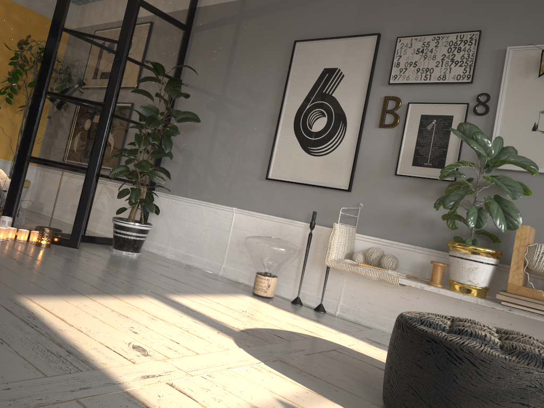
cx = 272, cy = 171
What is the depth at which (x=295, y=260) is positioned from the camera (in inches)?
145

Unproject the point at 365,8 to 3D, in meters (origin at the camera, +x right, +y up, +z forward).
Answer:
(0.74, 1.30, 3.74)

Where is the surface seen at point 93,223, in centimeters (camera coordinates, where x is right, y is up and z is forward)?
(-167, -49, 441)

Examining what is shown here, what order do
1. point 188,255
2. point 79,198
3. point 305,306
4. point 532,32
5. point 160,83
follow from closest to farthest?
point 532,32 → point 305,306 → point 79,198 → point 188,255 → point 160,83

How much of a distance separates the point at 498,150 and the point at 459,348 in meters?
1.55

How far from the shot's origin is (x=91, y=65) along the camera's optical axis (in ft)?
13.0

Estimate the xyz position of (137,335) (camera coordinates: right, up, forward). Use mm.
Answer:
(-561, -682, 1958)

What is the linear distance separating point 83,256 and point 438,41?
3056 millimetres

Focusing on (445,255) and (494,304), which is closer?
(494,304)

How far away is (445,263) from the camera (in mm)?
2984

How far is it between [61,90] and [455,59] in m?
3.08

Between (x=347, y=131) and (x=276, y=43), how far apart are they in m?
1.20

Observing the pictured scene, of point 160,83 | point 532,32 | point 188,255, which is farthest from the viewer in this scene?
point 160,83

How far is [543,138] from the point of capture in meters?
2.77

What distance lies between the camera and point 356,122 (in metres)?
3.56

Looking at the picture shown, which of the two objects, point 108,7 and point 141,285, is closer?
point 141,285

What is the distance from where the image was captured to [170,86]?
4252 millimetres

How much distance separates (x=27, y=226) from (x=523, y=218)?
11.9 feet

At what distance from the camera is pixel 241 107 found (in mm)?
4364

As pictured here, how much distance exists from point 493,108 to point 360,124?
3.02 feet

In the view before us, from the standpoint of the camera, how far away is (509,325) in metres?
2.70

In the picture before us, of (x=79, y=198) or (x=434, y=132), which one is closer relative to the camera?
(x=434, y=132)

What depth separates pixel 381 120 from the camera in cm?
345
